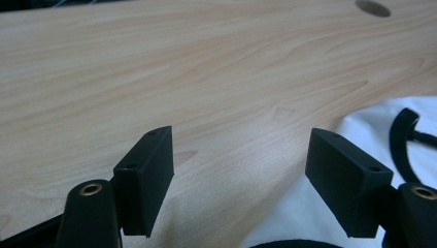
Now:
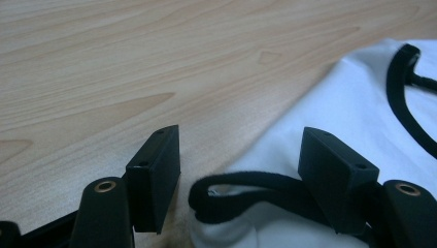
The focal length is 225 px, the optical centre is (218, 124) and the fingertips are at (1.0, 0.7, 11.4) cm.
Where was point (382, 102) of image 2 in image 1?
[386, 161]
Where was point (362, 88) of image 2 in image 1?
[367, 147]
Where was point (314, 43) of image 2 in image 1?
[325, 98]
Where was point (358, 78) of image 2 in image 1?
[362, 137]
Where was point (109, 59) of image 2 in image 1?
[138, 115]
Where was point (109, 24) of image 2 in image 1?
[138, 79]
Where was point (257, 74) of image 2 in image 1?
[273, 131]
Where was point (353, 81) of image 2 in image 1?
[358, 139]
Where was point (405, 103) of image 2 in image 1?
[407, 161]
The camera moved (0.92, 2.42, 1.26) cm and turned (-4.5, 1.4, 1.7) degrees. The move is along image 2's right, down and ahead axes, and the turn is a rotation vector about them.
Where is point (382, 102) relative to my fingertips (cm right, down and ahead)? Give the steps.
Same point in image 1: (386, 161)
Lens distortion: small
With the camera's turn undone = (386, 161) rotated by (4.5, -1.4, -1.7) degrees = (377, 138)
Disparity in y = 138 - 102 = 36 px
Pixels from centre = 138 - 124 = 14 px
Depth = (focal length * move down - pixels from centre * move ahead) / disparity = (225 * 2.42 - 14 * 1.26) / 36 = (544.5 - 17.64) / 36 = 526.86 / 36 = 14.6 cm
Right of the camera ~ 10.8 cm
Down from the camera ~ -1.4 cm
From the fingertips = (right, down, depth) - fingertips = (10.8, -1.4, 14.6) - (1.0, 0.7, 11.4) = (9.8, -2.1, 3.2) cm
Between the fingers? no
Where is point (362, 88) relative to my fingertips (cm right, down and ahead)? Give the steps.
Same point in image 1: (367, 147)
Lens distortion: small
With the camera's turn undone = (367, 147) rotated by (4.5, -1.4, -1.7) degrees = (359, 125)
Disparity in y = 125 - 88 = 37 px
Pixels from centre = 125 - 124 = 1 px
Depth = (focal length * move down - pixels from centre * move ahead) / disparity = (225 * 2.42 - 1 * 1.26) / 37 = (544.5 - 1.26) / 37 = 543.24 / 37 = 14.7 cm
Right of the camera = (x - centre x) * depth / focal length = (362 - 218) * 14.7 / 225 = 9.4 cm
Down from the camera = (y - centre y) * depth / focal length = (88 - 124) * 14.7 / 225 = -2.4 cm
From the fingertips = (right, down, depth) - fingertips = (9.4, -2.4, 14.7) - (1.0, 0.7, 11.4) = (8.4, -3.1, 3.3) cm
Between the fingers? no
